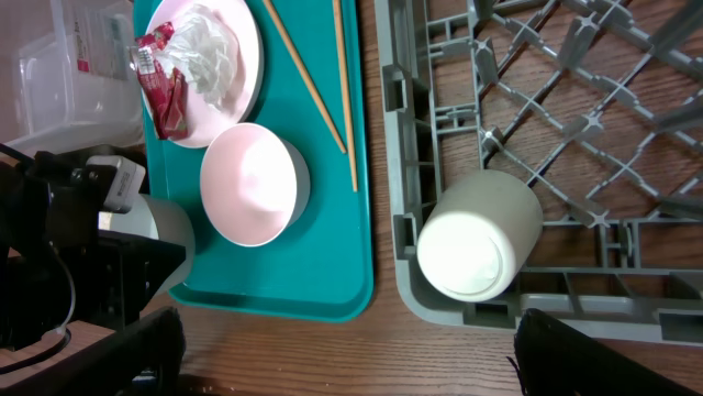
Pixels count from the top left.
What lateral correction lines the TCP up with the bowl located at (255,176)? Report lengths in mm. Number only. Positive means right.
=> -103
With a tolerance of 50 mm, is the gripper pointed at the white cup located at (481,230)? (Y/N)
=> N
For a student exercise: find the displacement, in the gripper frame, from the fingertips to the red wrapper. Report lengths in mm. Number only. Count right and down and forward as positive.
=> [-218, -13, 358]
Tell me how much farther the gripper must advance to line up with the teal tray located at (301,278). Report lengths in mm. Number only.
=> 240
How far do I shift left or right to line up with the teal tray? Report lengths in mm. Number only. Use signs: + is right.
=> -52
In the approach direction, what's the distance between the fingertips and the bowl located at (255,176)? Report lengths in mm. Number only.
=> 289
